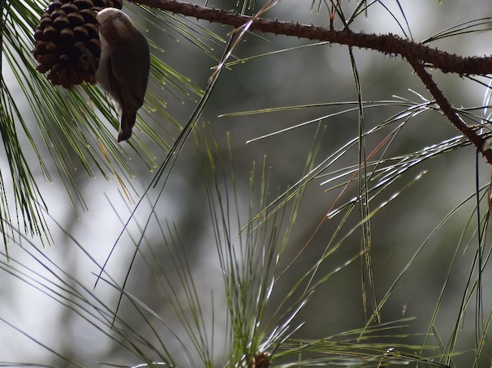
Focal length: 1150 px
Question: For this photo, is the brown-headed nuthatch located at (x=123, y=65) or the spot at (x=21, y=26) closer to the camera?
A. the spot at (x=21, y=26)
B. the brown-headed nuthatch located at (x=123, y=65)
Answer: B. the brown-headed nuthatch located at (x=123, y=65)

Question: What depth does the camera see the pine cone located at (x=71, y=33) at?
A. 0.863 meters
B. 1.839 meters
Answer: A. 0.863 meters

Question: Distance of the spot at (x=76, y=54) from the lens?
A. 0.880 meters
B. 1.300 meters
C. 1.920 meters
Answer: A. 0.880 meters

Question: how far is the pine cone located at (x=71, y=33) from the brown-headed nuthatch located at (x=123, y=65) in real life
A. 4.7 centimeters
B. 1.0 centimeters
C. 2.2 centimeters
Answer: A. 4.7 centimeters

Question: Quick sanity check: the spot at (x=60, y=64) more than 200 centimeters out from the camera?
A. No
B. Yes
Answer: A. No

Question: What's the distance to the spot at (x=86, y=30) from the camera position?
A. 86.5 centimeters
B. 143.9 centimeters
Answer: A. 86.5 centimeters

